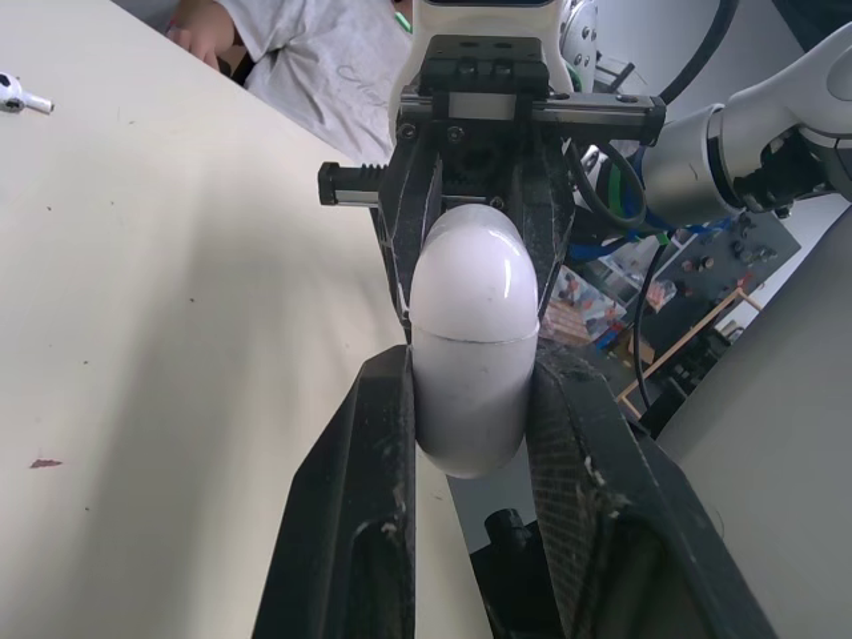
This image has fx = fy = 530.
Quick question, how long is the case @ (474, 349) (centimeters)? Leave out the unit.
4.6
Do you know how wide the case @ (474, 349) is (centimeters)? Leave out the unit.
2.0
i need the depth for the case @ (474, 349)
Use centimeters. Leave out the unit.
8.1
